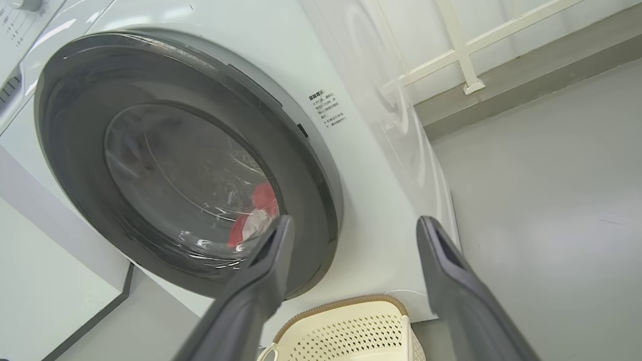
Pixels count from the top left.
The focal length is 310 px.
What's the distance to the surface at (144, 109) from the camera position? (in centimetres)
approximately 44.4 cm
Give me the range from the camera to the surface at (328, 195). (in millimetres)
approximately 392 mm
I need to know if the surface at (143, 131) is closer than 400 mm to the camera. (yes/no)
no
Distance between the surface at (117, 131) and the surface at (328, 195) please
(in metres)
approximately 0.343 m
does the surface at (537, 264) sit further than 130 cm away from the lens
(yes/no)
no
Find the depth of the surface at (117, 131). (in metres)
approximately 0.480 m
